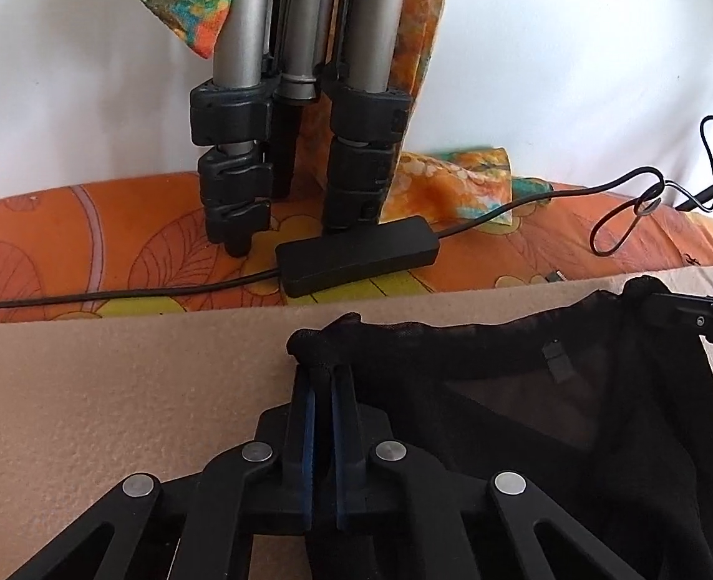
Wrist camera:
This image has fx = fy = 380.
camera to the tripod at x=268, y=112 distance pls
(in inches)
4.6in
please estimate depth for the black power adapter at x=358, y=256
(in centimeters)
15.9cm
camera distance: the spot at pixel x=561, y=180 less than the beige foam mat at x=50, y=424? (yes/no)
no
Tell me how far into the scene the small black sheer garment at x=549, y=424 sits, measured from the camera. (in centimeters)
12.5cm
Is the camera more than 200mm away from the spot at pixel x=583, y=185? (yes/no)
yes
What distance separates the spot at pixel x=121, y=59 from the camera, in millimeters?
132mm
